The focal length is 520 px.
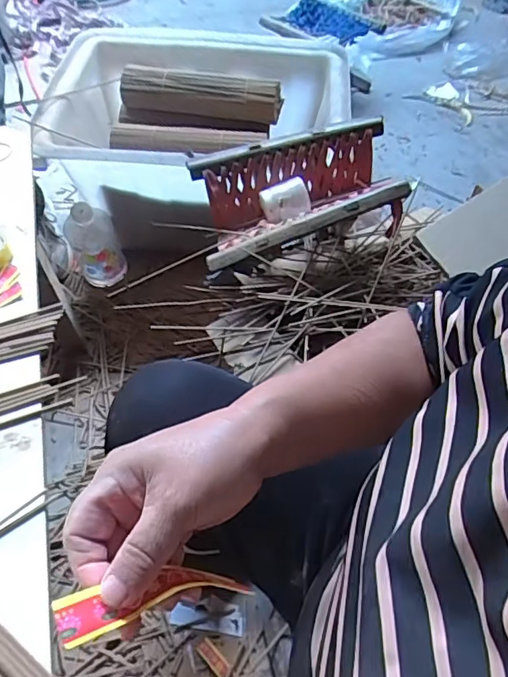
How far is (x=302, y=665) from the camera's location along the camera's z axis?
0.376 metres

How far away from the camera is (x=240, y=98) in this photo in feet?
3.402

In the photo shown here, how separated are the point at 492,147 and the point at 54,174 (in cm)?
116.5

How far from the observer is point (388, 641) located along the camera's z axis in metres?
0.220

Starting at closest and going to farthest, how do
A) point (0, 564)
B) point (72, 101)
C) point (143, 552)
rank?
1. point (143, 552)
2. point (0, 564)
3. point (72, 101)

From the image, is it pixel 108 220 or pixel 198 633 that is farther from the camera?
pixel 108 220

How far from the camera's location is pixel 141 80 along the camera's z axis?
103.4 centimetres

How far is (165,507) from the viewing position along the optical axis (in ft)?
0.809

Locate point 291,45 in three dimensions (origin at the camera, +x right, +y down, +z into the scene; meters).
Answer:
(0.079, -0.618, 1.095)

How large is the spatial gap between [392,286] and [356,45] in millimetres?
979

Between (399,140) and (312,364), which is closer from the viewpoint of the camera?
(312,364)

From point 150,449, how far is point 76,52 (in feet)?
3.734

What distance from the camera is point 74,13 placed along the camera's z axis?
5.774 ft

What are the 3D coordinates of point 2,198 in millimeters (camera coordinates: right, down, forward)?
(-302, -168, 623)

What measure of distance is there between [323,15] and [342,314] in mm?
1165

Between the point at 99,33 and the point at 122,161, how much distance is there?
17.34 inches

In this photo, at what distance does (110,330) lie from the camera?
1.037 meters

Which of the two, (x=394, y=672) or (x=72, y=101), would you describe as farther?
(x=72, y=101)

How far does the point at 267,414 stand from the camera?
0.287 metres

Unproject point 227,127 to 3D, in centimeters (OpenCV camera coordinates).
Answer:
(-5.3, -42.6, 104.3)

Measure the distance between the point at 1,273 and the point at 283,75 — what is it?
776 millimetres

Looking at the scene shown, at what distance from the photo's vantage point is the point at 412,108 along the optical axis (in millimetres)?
1515

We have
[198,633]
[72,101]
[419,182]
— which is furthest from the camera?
[419,182]
